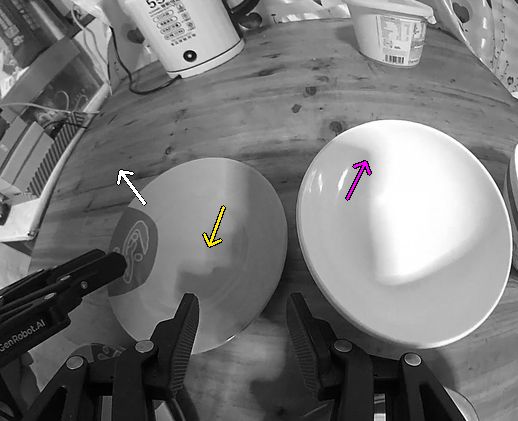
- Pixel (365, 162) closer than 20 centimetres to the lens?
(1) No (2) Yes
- 2
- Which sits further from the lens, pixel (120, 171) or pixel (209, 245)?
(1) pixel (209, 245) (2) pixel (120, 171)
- 2
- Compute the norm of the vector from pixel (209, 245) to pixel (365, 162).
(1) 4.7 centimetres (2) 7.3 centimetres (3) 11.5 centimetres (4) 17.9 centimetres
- 3
